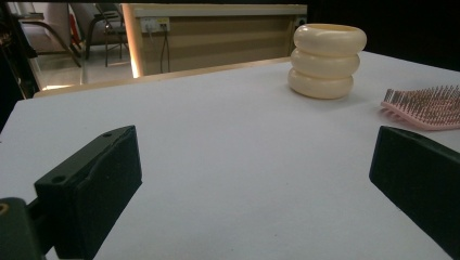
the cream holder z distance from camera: 332 millimetres
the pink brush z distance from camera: 312 millimetres
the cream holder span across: 99 millimetres
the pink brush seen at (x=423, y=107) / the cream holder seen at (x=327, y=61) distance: 140 millimetres
